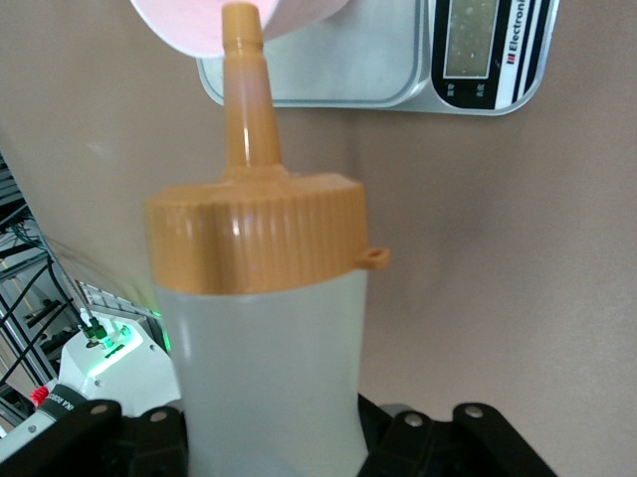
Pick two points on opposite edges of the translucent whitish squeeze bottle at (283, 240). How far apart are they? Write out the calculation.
True span ≈ 5.4 cm
Opposite edges: (151, 260), (366, 229)
Span in pixels = √((366 - 151)² + (260 - 229)²) = 217 px
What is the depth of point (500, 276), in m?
0.254
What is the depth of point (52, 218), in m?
0.549
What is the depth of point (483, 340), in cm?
28.4
